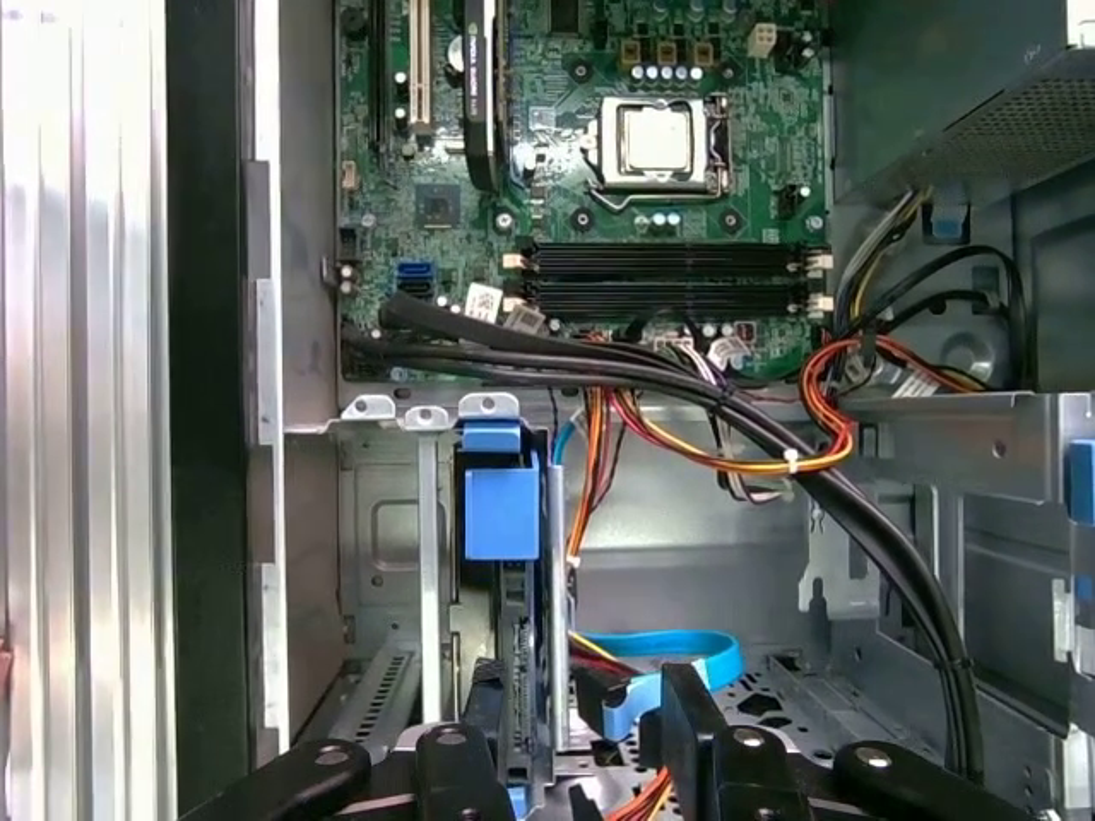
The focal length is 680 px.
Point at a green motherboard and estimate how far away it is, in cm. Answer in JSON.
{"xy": [416, 218], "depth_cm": 33.0}
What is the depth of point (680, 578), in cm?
35.4
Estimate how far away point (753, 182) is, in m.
0.34
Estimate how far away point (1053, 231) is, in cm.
33.1
